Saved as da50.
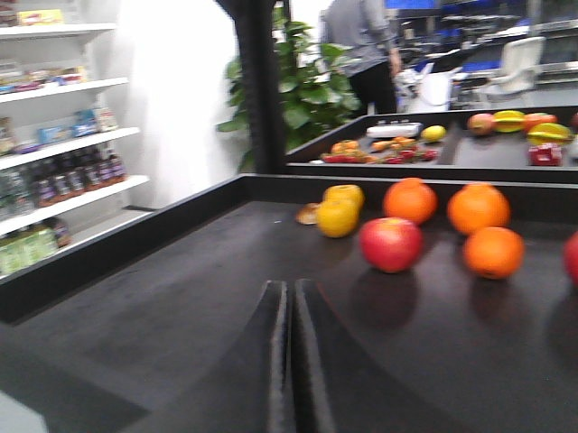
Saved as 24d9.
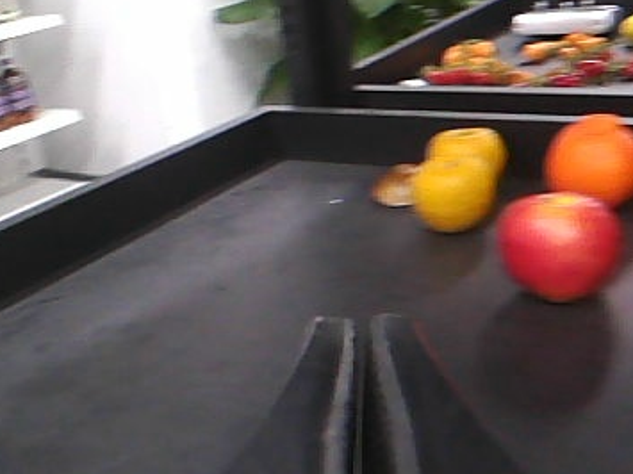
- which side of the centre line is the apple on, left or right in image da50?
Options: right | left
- right
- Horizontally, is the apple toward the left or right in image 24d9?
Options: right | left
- right
